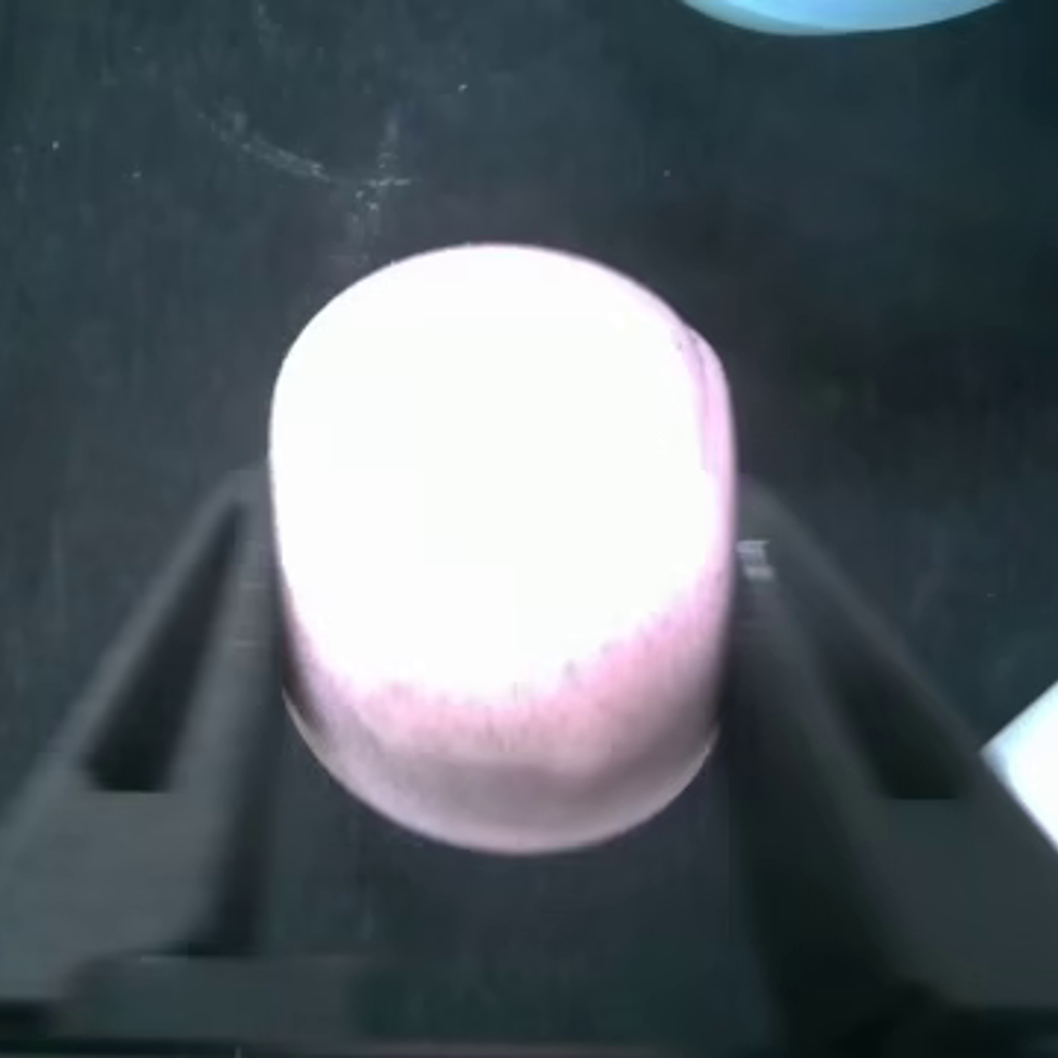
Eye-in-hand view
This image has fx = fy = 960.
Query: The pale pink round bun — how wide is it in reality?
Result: It measures about 4.7 centimeters.
